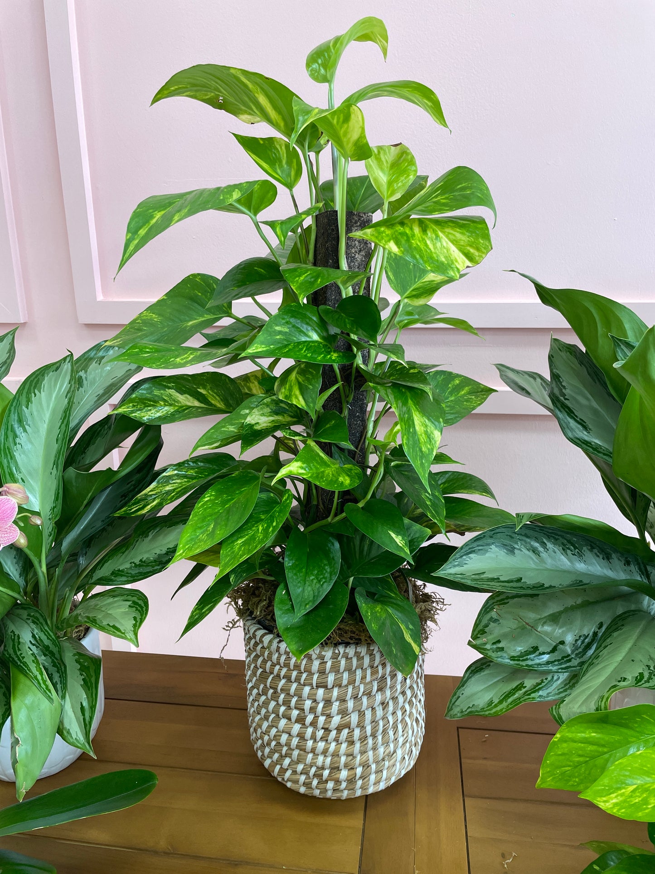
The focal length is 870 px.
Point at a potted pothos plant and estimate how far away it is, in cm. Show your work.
Position in the image: (320, 416)
Opposite edges: (309, 54), (330, 793)
Apparent size = √((330 − 309)² + (793 − 54)²) = 739 px
Actual size ≈ 78.4 cm
Depth = focal length × actual size ÷ apparent size = 870 × 78.4 ÷ 739 = 92.3 cm
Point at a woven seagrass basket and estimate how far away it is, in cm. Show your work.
Position in the image: (331, 715)
Opposite edges: (245, 673), (416, 755)
Apparent size = √((416 − 245)² + (755 − 673)²) = 190 px
Actual size ≈ 20.8 cm
Depth = focal length × actual size ÷ apparent size = 870 × 20.8 ÷ 190 = 95.2 cm
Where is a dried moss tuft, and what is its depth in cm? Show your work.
Position in the image: (351, 622)
Opposite edges: (232, 606), (440, 611)
Apparent size = √((440 − 232)² + (611 − 606)²) = 208 px
Actual size ≈ 24.5 cm
Depth = focal length × actual size ÷ apparent size = 870 × 24.5 ÷ 208 = 102.5 cm
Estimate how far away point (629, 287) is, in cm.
130.3
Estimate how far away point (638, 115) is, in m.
1.25
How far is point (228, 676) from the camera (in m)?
1.27
